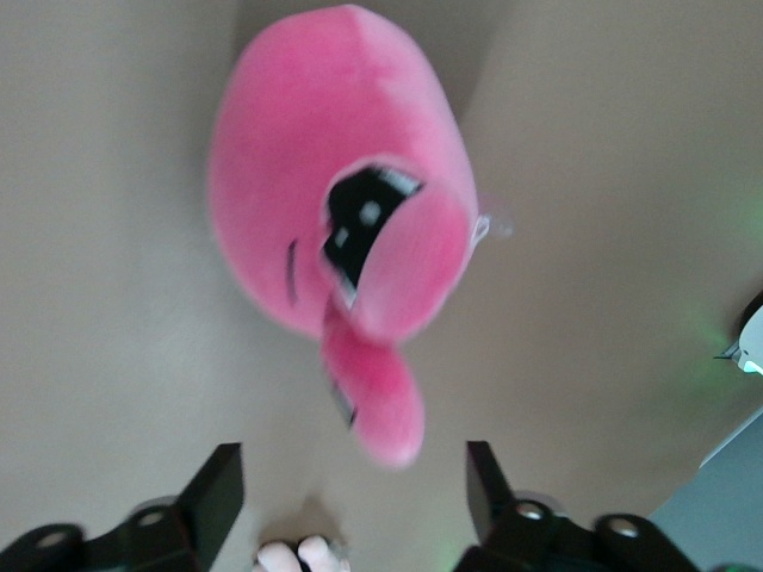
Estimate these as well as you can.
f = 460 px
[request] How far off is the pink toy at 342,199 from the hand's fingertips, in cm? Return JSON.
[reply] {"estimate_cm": 9.0}
